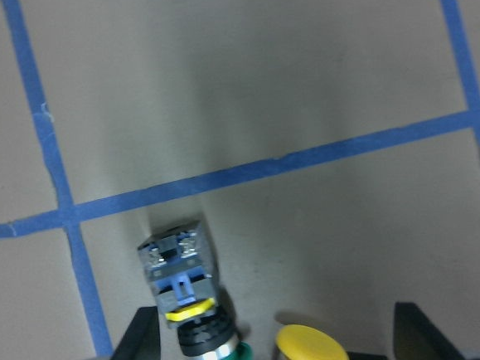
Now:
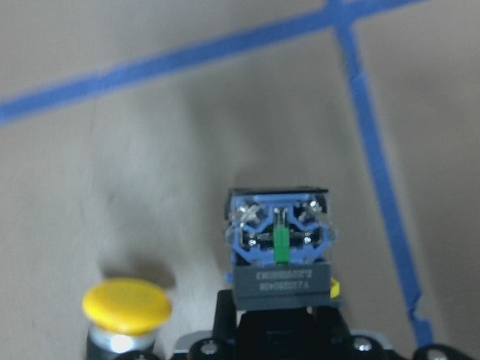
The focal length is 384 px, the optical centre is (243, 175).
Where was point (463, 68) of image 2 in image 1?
out of view
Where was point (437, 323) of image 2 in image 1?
out of view
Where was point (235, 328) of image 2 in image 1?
on the gripper
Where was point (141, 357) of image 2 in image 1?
on the gripper
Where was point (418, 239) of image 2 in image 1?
out of view
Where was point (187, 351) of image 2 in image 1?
on the gripper
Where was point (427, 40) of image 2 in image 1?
out of view
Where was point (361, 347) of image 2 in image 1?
on the gripper
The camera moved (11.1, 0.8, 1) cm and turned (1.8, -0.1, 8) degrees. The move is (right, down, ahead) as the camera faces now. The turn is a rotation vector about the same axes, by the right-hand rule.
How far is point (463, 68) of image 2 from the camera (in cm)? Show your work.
Match in image 1: out of view, so can't triangulate
Depth by eye ≈ 21.3 cm
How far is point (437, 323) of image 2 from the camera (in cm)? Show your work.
Match in image 1: out of view, so can't triangulate
Depth by eye ≈ 21.5 cm
